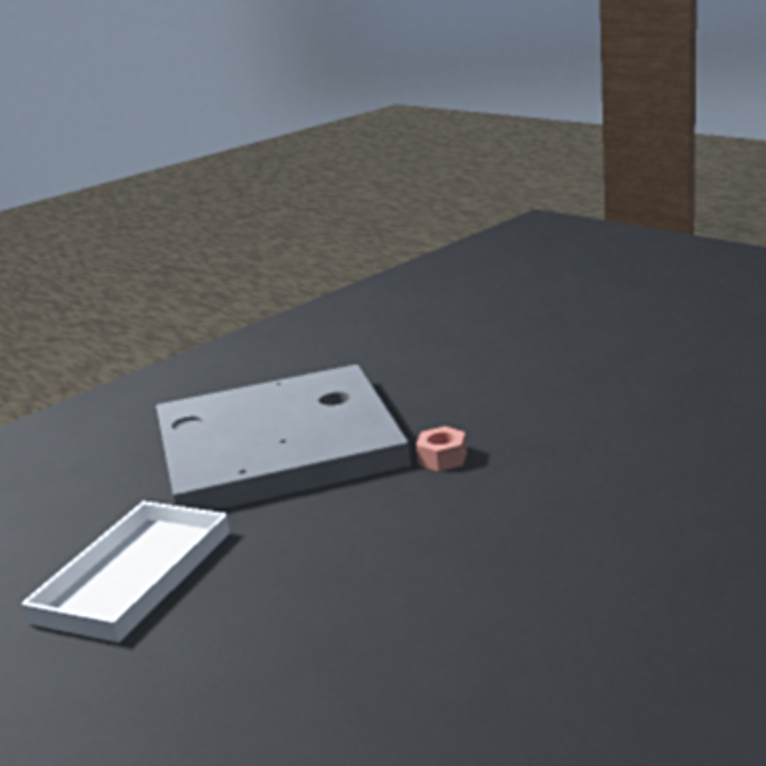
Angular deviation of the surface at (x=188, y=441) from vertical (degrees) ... 88 deg
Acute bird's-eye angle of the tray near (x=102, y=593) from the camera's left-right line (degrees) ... 65 deg
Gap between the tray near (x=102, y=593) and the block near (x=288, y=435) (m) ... 0.008 meters
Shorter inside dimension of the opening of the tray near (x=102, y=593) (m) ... 0.075 meters
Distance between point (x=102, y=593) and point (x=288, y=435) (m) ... 0.225 meters
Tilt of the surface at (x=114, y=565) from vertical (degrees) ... 89 deg
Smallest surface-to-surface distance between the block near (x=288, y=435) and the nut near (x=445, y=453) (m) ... 0.007 meters
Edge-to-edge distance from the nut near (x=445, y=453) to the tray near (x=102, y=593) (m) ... 0.173 meters
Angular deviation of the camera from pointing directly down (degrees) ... 66 deg
